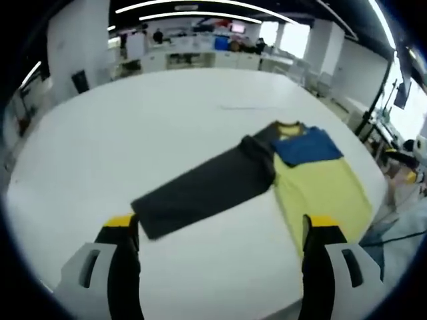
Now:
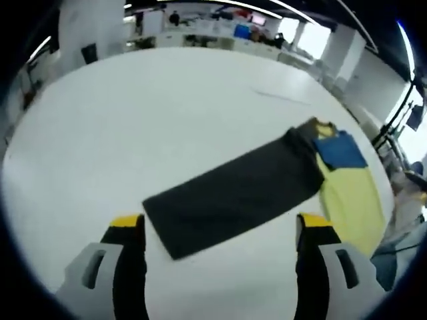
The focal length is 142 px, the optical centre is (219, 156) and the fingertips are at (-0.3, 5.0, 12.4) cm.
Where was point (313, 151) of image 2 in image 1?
[270, 153]
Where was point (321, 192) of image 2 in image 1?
[276, 188]
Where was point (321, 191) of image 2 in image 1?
[275, 187]
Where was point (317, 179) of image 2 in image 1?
[268, 178]
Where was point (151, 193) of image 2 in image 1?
[137, 197]
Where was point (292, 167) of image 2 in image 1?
[247, 170]
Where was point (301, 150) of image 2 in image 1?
[255, 154]
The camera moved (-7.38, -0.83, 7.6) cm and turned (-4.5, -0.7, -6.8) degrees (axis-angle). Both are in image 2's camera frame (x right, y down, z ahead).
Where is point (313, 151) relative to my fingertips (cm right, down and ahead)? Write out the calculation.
In image 1: (270, 153)
Lens distortion: too large to triangulate
Estimated depth ≈ 26.1 cm
Right of the camera ≈ 20.7 cm
Down from the camera ≈ -1.1 cm
From the fingertips = (right, down, depth) - fingertips = (20.7, -1.1, 26.1) - (-0.3, 5.0, 12.4) = (21.0, -6.1, 13.7) cm
If I closed now, would that point be between the fingertips? no
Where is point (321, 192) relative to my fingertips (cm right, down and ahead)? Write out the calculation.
In image 1: (276, 188)
Lens distortion: too large to triangulate
Estimated depth ≈ 21.0 cm
Right of the camera ≈ 19.4 cm
Down from the camera ≈ 6.8 cm
From the fingertips = (right, down, depth) - fingertips = (19.4, 6.8, 21.0) - (-0.3, 5.0, 12.4) = (19.7, 1.8, 8.6) cm
If I closed now, would that point be between the fingertips? no
